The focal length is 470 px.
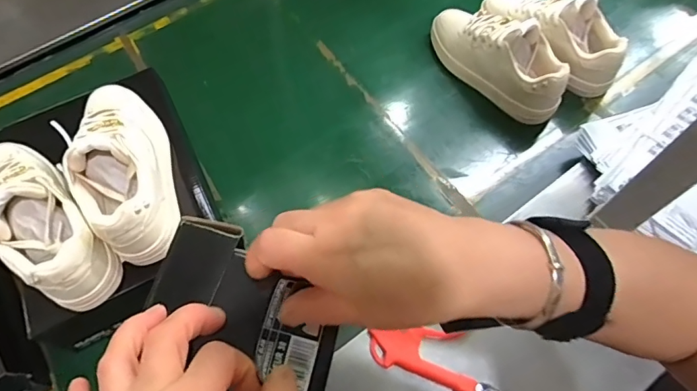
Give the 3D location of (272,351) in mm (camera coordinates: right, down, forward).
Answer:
(-45, 90, 276)

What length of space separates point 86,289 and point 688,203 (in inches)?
28.13

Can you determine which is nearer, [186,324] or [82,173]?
[186,324]

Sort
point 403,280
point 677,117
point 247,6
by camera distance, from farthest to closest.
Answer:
point 247,6 > point 677,117 > point 403,280

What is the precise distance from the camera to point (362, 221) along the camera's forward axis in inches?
9.51

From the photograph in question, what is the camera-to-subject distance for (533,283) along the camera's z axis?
246 millimetres

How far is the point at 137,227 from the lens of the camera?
480mm

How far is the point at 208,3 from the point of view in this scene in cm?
88.5

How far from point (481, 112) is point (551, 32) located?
0.155m

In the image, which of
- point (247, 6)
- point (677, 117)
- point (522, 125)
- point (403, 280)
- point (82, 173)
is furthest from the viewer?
point (247, 6)

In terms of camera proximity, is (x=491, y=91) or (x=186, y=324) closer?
(x=186, y=324)

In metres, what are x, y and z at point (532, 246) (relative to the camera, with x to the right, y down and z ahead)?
(0.096, 0.026, 0.254)

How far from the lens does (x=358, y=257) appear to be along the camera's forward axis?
232 mm

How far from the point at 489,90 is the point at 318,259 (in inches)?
23.96

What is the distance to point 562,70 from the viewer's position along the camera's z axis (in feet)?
2.235

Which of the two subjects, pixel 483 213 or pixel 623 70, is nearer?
pixel 483 213

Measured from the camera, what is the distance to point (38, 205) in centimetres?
47.9

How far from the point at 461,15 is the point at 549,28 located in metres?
0.145

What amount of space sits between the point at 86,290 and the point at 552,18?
73.1 cm

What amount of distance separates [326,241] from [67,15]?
947 millimetres

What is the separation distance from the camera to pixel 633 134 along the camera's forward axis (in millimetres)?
675

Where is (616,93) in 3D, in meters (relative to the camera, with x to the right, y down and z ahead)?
(0.443, -0.172, 0.792)

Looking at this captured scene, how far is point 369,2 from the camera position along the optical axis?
880mm
